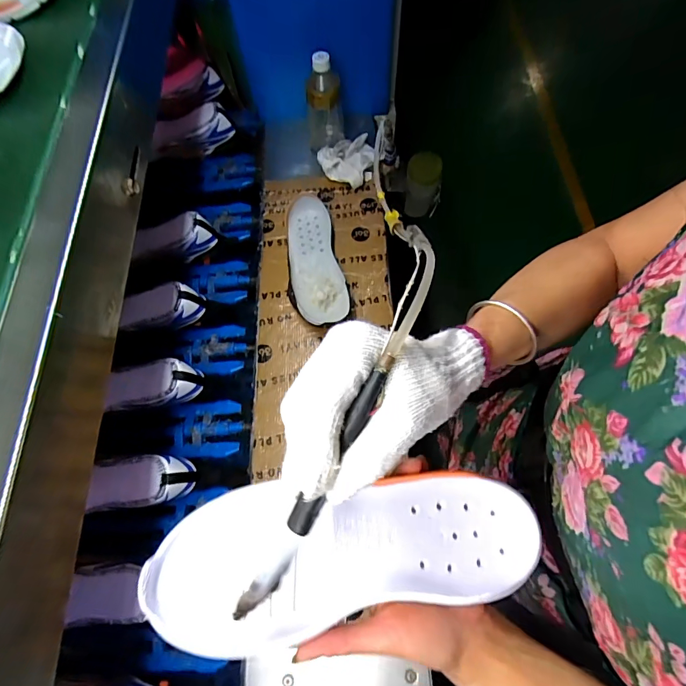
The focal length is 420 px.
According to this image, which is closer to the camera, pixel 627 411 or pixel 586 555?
pixel 627 411

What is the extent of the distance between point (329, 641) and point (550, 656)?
0.518 feet

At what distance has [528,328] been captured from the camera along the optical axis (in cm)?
31.3

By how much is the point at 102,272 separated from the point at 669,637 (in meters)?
0.806

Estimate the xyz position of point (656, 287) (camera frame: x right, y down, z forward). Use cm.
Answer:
(16.9, -3.0, 22.4)

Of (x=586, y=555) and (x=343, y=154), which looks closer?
(x=586, y=555)

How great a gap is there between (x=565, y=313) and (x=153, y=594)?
1.123 feet

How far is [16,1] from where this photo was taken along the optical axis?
429 millimetres

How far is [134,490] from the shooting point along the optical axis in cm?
56.9

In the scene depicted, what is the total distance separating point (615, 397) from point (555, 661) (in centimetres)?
20.0

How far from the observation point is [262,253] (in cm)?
76.8

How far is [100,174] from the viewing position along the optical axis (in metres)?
0.738

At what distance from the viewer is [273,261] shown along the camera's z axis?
2.446ft

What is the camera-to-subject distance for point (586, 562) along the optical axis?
0.835 ft

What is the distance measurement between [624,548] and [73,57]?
0.595 metres

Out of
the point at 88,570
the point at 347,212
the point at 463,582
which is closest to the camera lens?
the point at 463,582

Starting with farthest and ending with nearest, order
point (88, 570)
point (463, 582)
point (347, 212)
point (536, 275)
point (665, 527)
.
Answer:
point (347, 212), point (88, 570), point (536, 275), point (463, 582), point (665, 527)

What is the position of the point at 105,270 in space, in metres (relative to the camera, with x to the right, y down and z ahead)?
(-0.406, -0.124, 0.710)

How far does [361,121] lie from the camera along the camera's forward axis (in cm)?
85.3

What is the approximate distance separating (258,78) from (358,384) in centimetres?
83.1

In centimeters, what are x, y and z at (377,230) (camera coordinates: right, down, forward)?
(6.3, -20.9, 77.1)

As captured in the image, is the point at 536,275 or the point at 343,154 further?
the point at 343,154

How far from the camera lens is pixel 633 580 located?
20.8 centimetres
